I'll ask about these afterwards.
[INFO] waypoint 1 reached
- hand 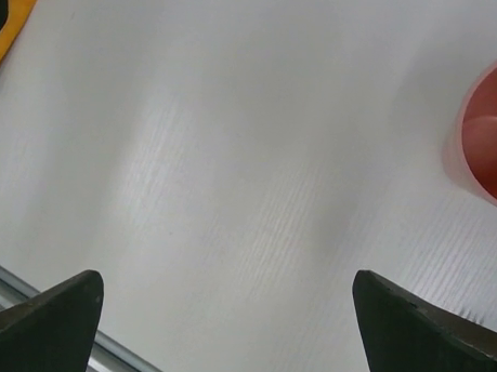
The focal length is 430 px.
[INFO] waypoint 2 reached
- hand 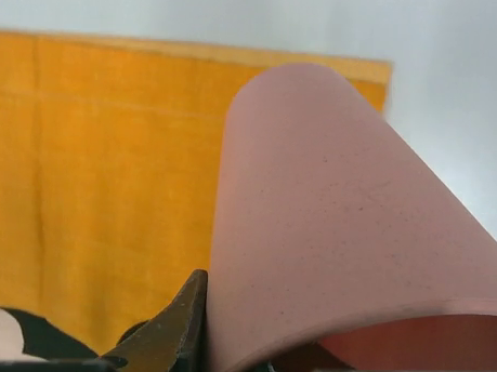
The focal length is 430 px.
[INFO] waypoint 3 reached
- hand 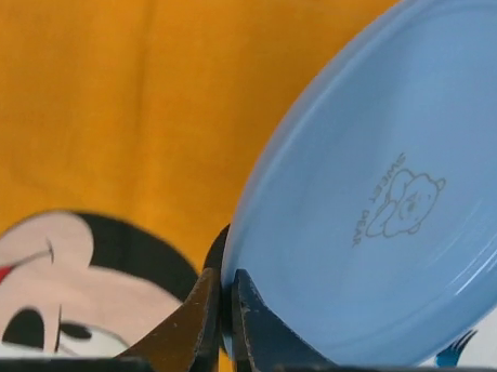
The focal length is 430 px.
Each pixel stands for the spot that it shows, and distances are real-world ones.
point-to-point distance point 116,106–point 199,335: 33.9 cm
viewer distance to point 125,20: 38.5 cm
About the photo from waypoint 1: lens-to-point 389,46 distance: 34.4 cm
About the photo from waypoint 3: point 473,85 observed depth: 17.2 cm
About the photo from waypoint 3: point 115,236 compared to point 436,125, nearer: Point 436,125
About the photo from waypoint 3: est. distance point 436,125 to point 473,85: 2.0 cm
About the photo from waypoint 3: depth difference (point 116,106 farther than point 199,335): 30.3 cm
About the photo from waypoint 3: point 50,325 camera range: 39.4 cm
